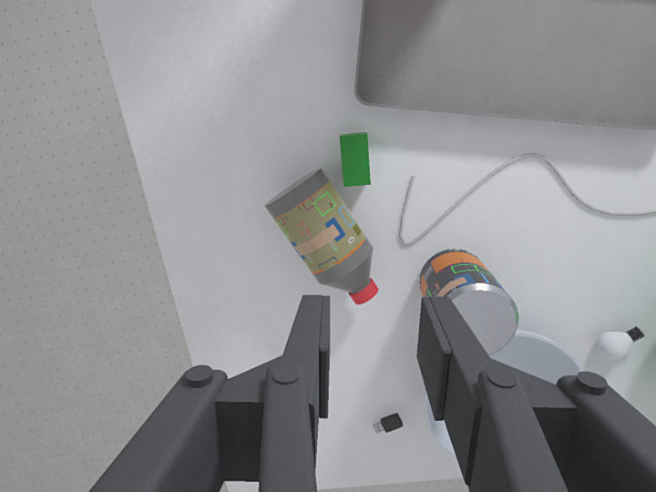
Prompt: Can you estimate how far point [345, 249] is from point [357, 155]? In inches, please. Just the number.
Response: 3.6

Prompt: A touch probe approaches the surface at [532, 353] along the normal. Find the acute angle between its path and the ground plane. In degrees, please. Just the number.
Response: 58

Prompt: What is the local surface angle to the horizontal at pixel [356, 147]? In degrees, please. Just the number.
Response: 0

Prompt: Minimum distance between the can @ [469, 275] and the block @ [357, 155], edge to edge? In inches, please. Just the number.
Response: 4.3

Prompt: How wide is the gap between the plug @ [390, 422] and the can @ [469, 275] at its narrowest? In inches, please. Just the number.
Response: 5.9

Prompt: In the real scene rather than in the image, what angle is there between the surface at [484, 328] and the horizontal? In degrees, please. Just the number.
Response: 0

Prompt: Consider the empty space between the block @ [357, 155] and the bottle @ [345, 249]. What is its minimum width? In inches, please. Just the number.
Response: 0.3

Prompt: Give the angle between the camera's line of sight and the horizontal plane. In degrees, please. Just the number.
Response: 72

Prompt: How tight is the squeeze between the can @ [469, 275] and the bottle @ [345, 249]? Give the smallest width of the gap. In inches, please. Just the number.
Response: 1.8

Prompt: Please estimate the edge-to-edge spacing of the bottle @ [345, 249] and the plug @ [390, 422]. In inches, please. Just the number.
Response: 6.9

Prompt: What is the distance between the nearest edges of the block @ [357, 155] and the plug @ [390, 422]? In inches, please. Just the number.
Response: 11.6

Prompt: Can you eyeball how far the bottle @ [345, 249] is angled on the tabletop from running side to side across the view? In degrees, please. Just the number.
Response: 57

